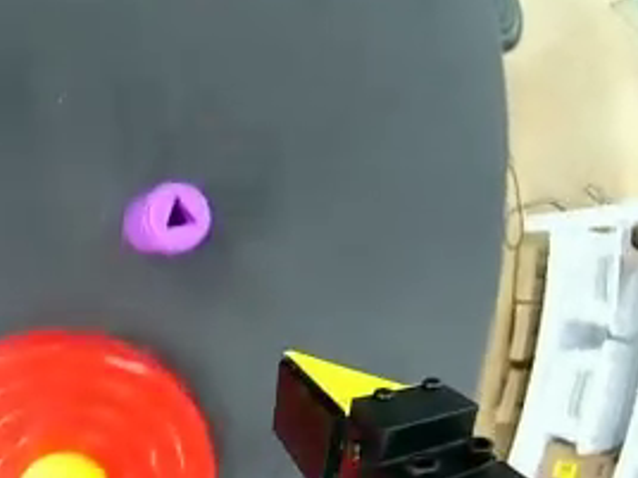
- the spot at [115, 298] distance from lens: 251mm
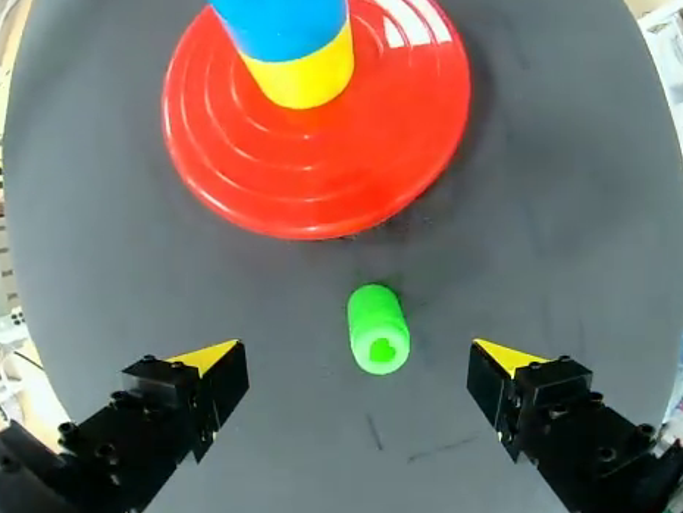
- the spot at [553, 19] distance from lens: 129mm
